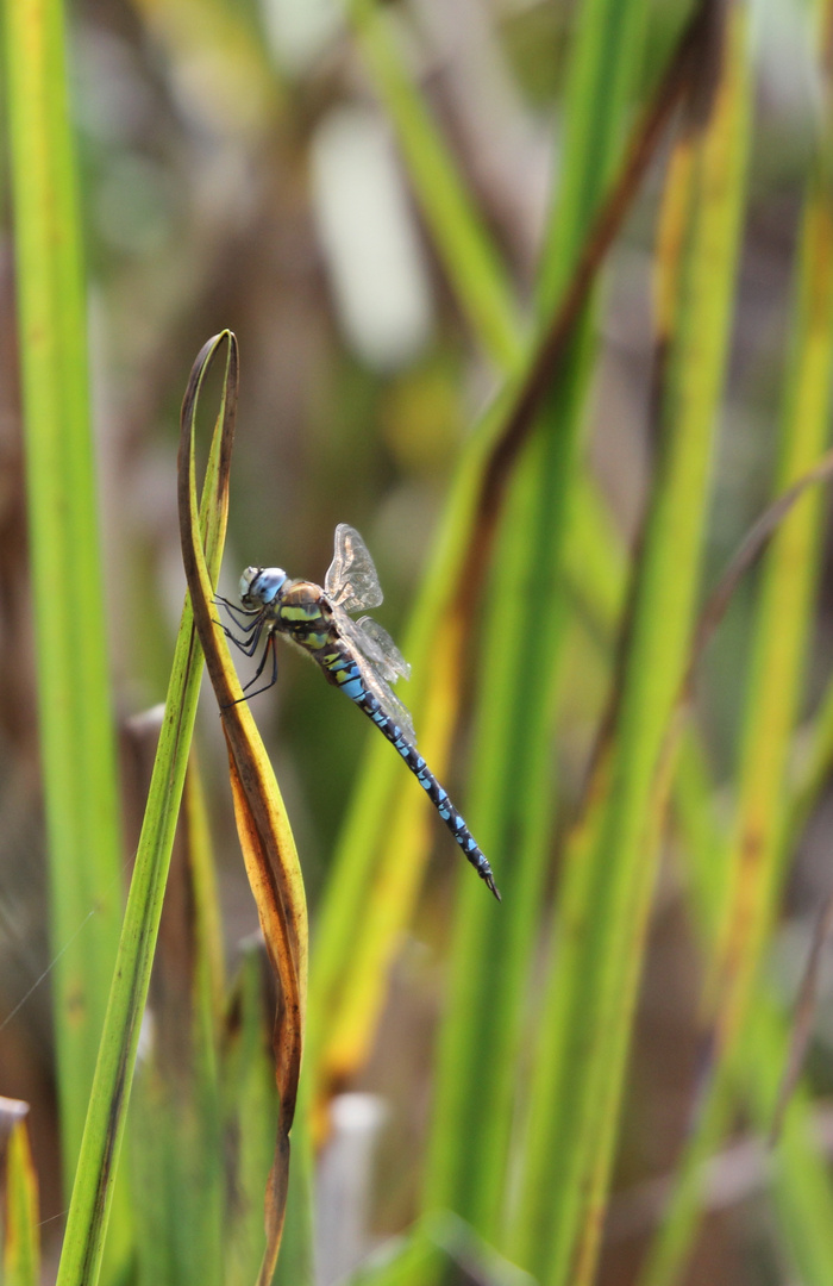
**Question:** the depth at the dragonfly @ [343, 654]?
**Answer:** Approximately 0.261 m

**Question:** Measure the dragonfly @ [343, 654] for me, longest side.
**Answer:** Approximately 0.060 m

